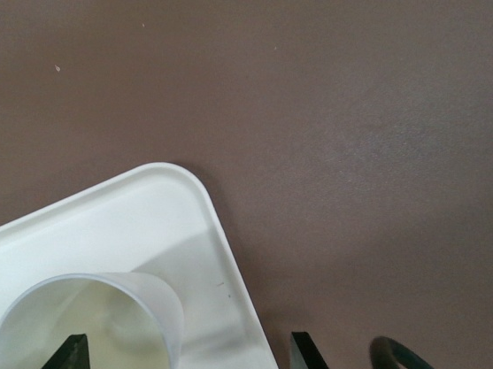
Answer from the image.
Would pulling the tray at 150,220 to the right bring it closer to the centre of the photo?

Yes

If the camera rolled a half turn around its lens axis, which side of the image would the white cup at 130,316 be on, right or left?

Right

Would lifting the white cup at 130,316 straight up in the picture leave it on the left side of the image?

Yes

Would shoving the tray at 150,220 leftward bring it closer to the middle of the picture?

No

